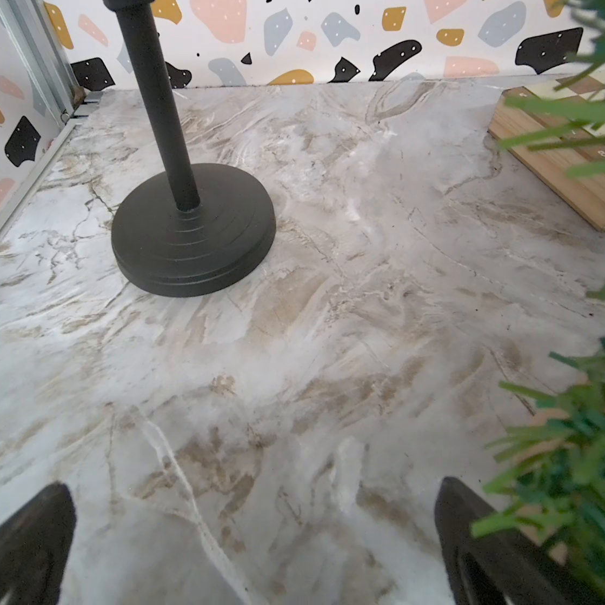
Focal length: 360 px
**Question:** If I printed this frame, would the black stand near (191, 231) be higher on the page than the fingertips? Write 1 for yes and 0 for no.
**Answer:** 1

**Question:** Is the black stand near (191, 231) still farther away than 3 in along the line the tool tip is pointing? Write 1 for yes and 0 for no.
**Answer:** 1

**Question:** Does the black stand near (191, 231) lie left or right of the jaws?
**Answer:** left

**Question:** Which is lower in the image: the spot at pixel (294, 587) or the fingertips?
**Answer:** the spot at pixel (294, 587)

